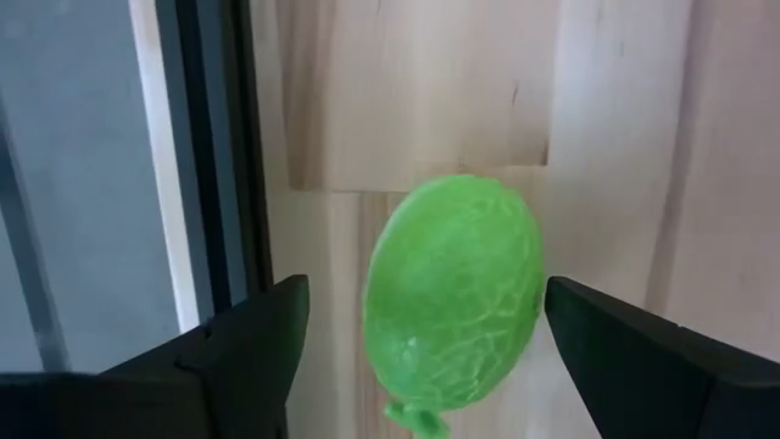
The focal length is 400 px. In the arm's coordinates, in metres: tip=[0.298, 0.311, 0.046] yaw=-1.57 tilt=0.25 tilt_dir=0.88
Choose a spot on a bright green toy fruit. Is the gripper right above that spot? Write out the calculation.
Bright green toy fruit: pixel (453, 293)
Going straight down, the gripper lands at: (429, 291)
Error right in the picture ≈ 0.007 m
Error up in the picture ≈ 0.002 m
Picture right, in the arm's axes = (cos(yaw), sin(yaw)) = (cos(-1.57), sin(-1.57)) = (0.001, -1.000)
Picture up, in the arm's axes = (-sin(yaw), cos(yaw)) = (1.000, 0.001)
Move = error right × picture right + error up × picture up = 0.007 × (0.001, -1.000) + 0.002 × (1.000, 0.001) = (0.002, -0.007) m
Target = tip + move = (0.298, 0.311) + (0.002, -0.007) = (0.300, 0.304) m
Distance to move = √(0.002² + (-0.007)²) = 0.007 m
Lined up (within 0.02 m)? 0.007 < 0.02, so yes
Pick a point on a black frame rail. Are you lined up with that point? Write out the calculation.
Black frame rail: pixel (217, 160)
Going straight down, the gripper lands at: (429, 291)
Error right in the picture ≈ -0.068 m
Error up in the picture ≈ 0.035 m
Picture right, in the arm's axes = (cos(yaw), sin(yaw)) = (cos(-1.57), sin(-1.57)) = (0.001, -1.000)
Picture up, in the arm's axes = (-sin(yaw), cos(yaw)) = (1.000, 0.001)
Move = error right × picture right + error up × picture up = -0.068 × (0.001, -1.000) + 0.035 × (1.000, 0.001) = (0.035, 0.068) m
Target = tip + move = (0.298, 0.311) + (0.035, 0.068) = (0.333, 0.379) m
Distance to move = √(0.035² + 0.068²) = 0.076 m
Lined up (within 0.02 m)? 0.076 ≥ 0.02, so no
